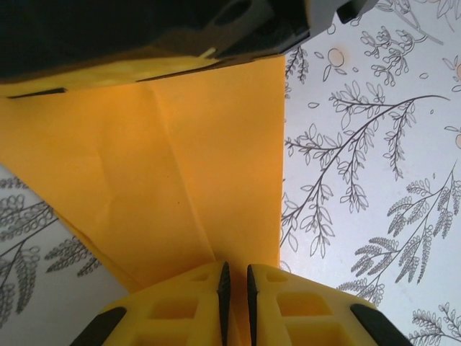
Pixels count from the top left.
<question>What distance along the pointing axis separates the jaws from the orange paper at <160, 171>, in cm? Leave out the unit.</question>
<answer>1.3</answer>
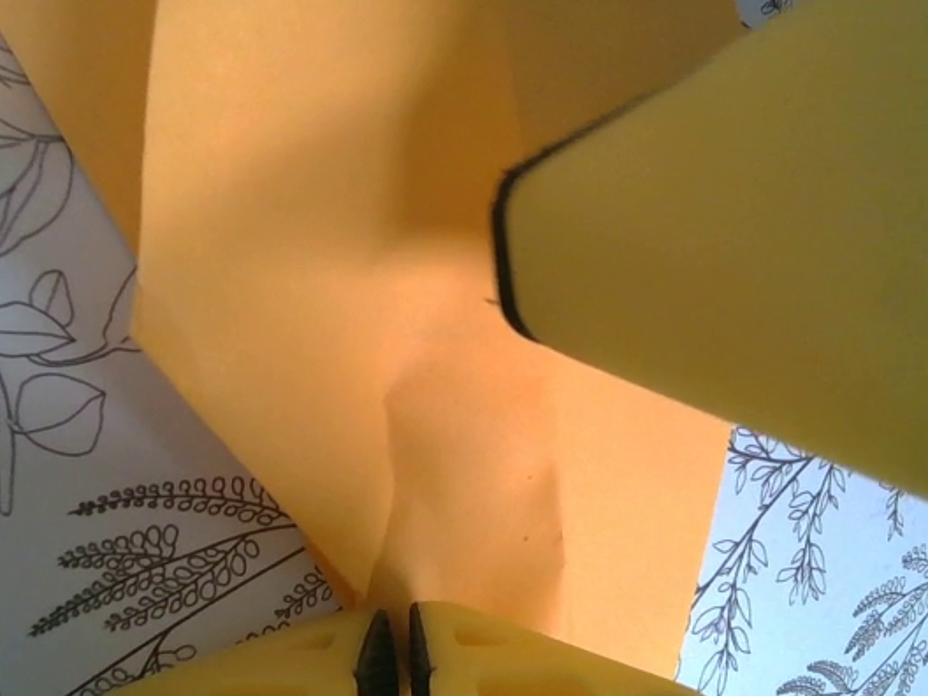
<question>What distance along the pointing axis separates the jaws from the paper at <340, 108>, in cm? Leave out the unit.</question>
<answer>1.9</answer>
